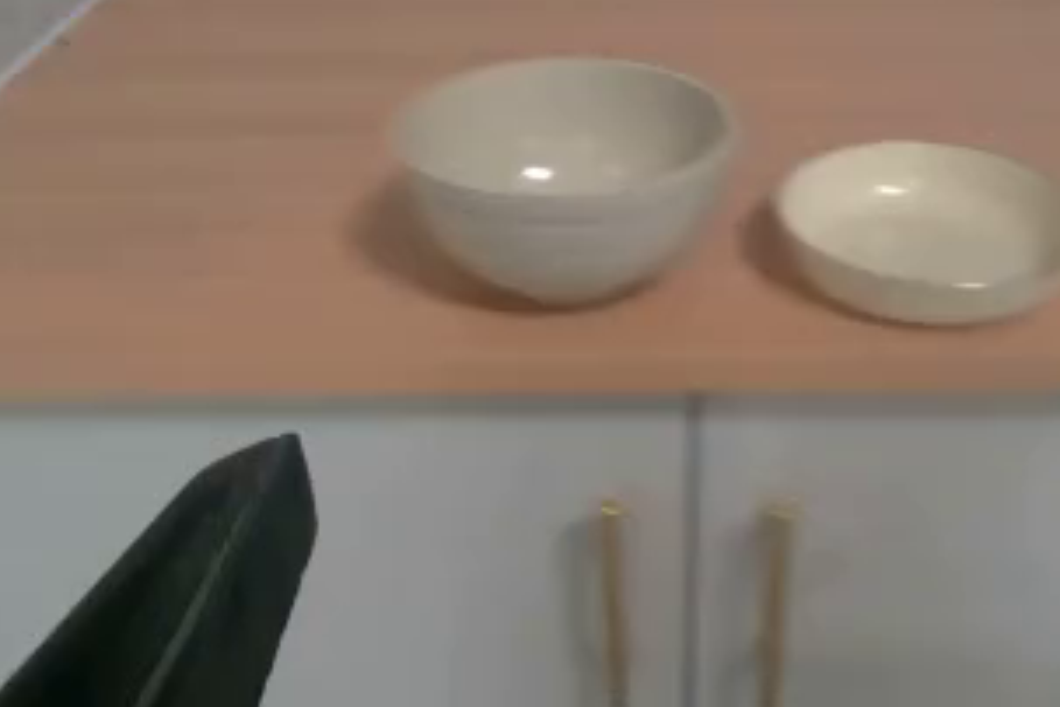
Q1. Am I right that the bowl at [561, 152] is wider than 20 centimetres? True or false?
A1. false

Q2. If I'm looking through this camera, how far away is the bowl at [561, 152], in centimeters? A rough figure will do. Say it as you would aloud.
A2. fifty-six centimetres

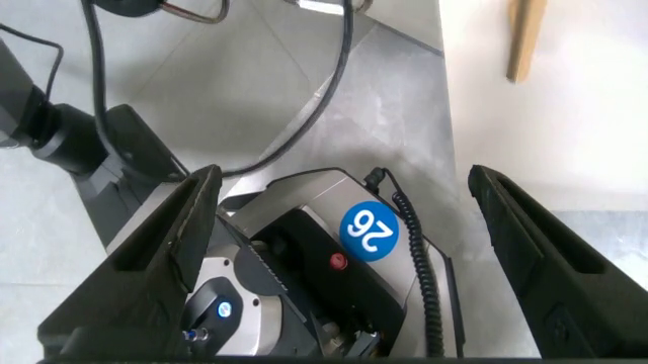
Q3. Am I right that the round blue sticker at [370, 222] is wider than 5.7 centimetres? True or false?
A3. true

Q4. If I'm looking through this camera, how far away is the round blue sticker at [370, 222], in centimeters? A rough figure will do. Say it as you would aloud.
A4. fifty-three centimetres

